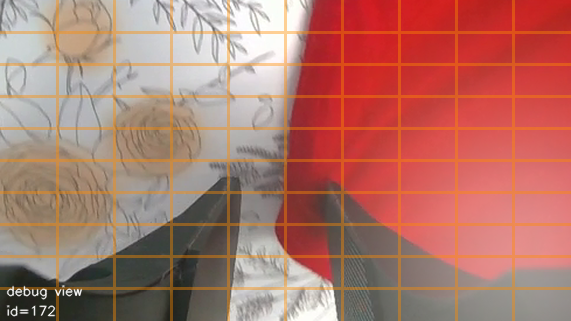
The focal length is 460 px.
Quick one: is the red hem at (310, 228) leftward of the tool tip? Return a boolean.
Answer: False
